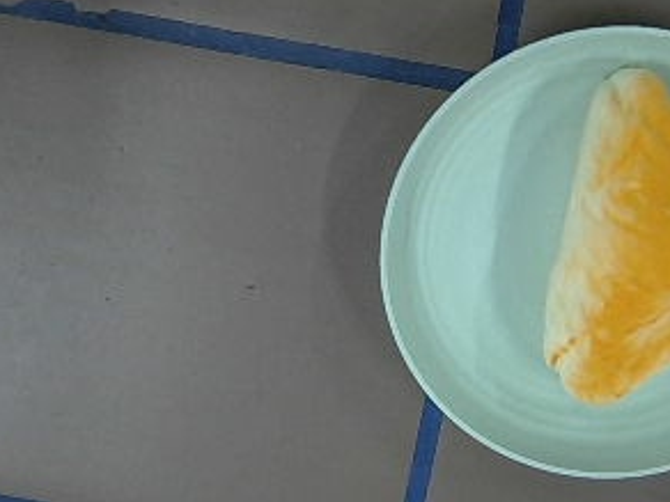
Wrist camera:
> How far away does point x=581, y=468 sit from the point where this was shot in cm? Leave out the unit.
48.0
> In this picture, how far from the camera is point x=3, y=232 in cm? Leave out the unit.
49.5
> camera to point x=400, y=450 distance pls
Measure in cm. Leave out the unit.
50.7
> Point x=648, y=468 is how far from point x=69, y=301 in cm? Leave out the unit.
27.6
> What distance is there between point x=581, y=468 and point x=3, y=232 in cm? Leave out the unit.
28.6
